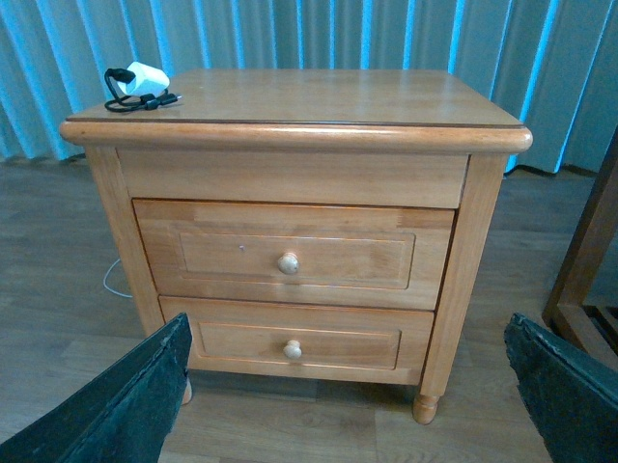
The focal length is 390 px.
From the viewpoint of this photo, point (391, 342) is 1.8 ft away.
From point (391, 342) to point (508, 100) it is 4.4 ft.
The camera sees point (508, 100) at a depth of 4.9 ft.
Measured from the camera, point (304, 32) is 4.4 ft away.
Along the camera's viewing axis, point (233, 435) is 2.1 ft out.
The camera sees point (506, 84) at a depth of 4.8 ft.
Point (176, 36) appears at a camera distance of 4.5 ft.
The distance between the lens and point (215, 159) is 1.3 ft.
